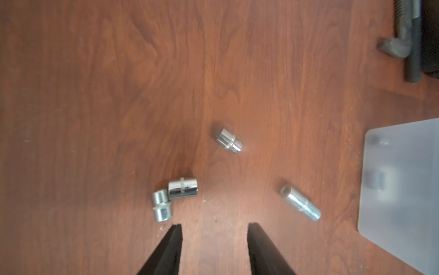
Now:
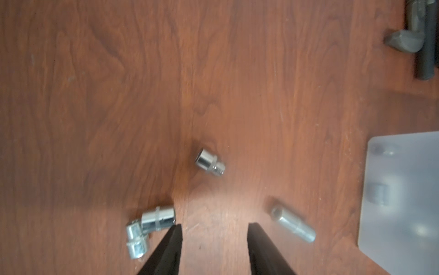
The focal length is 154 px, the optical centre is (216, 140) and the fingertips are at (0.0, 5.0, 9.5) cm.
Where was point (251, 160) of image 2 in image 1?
[263, 143]
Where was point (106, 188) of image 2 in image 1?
[135, 158]
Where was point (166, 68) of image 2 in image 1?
[192, 56]
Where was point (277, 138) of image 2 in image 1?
[286, 124]
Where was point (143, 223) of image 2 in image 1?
[170, 189]
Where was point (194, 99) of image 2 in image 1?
[215, 85]
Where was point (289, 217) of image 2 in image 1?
[296, 195]
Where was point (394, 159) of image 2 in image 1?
[389, 149]
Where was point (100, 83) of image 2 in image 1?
[136, 65]
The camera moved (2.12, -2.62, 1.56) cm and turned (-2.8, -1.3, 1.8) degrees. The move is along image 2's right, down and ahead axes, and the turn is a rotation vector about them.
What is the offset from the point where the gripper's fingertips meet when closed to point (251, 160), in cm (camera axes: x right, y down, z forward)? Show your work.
Match in image 1: (263, 143)
Lens distortion: small
With the camera's turn undone = (263, 143) rotated by (2.8, 1.3, -1.8) degrees = (267, 134)
Parallax in y = 134 - 160 = -26 px
Pixels from centre = 134 - 140 = -6 px
Depth = (focal length · move down - pixels from centre · move ahead) / parallax = (154 · (-2.62) - (-6) · 1.56) / (-26) = (-403.48 - (-9.36)) / (-26) = -394.12 / (-26) = 15.2 cm
Right of the camera = (x - centre x) · depth / focal length = (251 - 216) · 15.2 / 154 = 3.5 cm
Down from the camera = (y - centre y) · depth / focal length = (160 - 140) · 15.2 / 154 = 2.0 cm
From the fingertips = (right, down, depth) - fingertips = (3.5, 2.0, 15.2) - (0.0, 5.0, 9.5) = (3.5, -3.0, 5.7) cm
Between the fingers? no
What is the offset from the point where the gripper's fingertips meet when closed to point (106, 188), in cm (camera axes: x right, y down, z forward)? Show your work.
Match in image 1: (135, 158)
Lens distortion: small
With the camera's turn undone = (135, 158) rotated by (2.8, 1.3, -1.8) degrees = (140, 153)
Parallax in y = 153 - 188 = -35 px
Pixels from centre = 153 - 140 = 13 px
Depth = (focal length · move down - pixels from centre · move ahead) / parallax = (154 · (-2.62) - 13 · 1.56) / (-35) = (-403.48 - 20.28) / (-35) = -423.76 / (-35) = 12.1 cm
Right of the camera ≈ -8.7 cm
Down from the camera ≈ 3.5 cm
From the fingertips = (right, down, depth) - fingertips = (-8.7, 3.5, 12.1) - (0.0, 5.0, 9.5) = (-8.7, -1.5, 2.6) cm
Between the fingers? no
